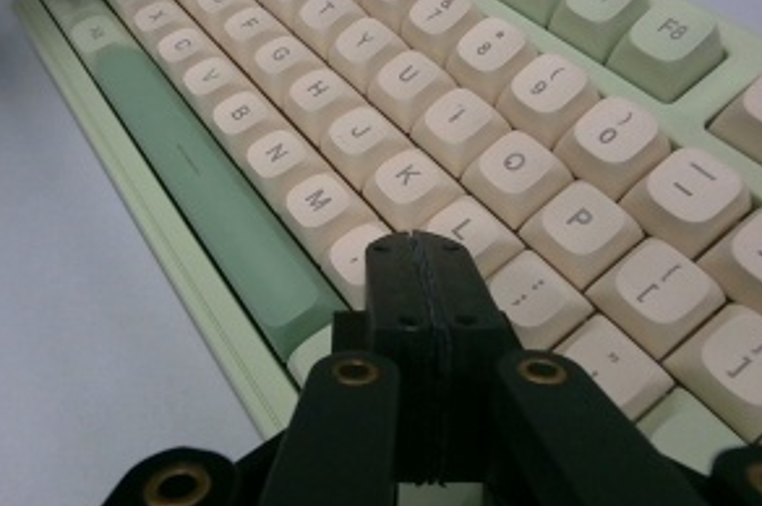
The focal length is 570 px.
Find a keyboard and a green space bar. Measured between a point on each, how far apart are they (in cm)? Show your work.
Keyboard: pixel (337, 87), depth ≈ 14.7 cm
Green space bar: pixel (283, 290), depth ≈ 12.2 cm
Offset in the image plane ≈ 5.2 cm
Depth offset = 14.7 − 12.2 = 2.5 cm
Total distance = √(offset in the image plane² + depth offset²) = √(5.2² + 2.5²) = 5.8 cm
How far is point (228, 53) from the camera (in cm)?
17.1
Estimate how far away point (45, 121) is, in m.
0.210
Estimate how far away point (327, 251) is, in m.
0.124
